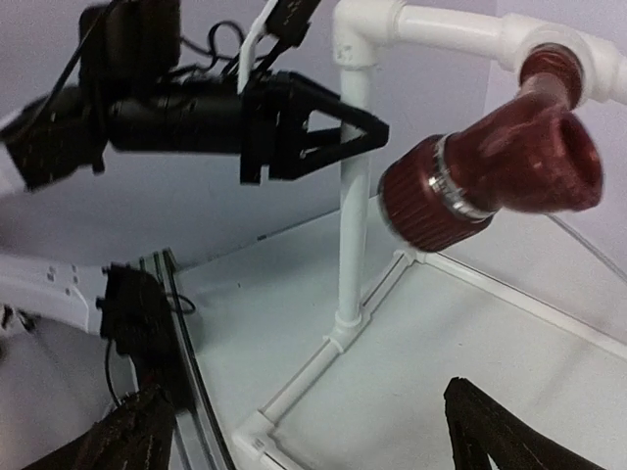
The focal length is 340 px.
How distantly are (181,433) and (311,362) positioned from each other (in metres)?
0.187

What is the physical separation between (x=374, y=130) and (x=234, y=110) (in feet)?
0.321

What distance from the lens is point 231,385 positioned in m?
0.406

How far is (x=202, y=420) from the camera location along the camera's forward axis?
36.1cm

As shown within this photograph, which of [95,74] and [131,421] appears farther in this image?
[95,74]

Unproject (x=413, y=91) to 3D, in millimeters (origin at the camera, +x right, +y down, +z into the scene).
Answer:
(203, -272, 576)

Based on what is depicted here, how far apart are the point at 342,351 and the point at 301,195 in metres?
0.303

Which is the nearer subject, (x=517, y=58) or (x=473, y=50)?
(x=517, y=58)

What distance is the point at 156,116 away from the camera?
20.5 centimetres

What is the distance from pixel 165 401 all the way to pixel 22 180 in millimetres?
215

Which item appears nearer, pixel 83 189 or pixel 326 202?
pixel 83 189

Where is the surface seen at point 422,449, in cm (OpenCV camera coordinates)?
(13.5, 24.8, 32.1)

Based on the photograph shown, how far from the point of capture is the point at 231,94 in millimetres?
208

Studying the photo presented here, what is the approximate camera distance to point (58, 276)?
0.292 meters

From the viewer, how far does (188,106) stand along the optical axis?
0.676 ft

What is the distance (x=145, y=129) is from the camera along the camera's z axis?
0.685 ft

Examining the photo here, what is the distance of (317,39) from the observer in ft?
1.472

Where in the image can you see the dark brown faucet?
(500,171)
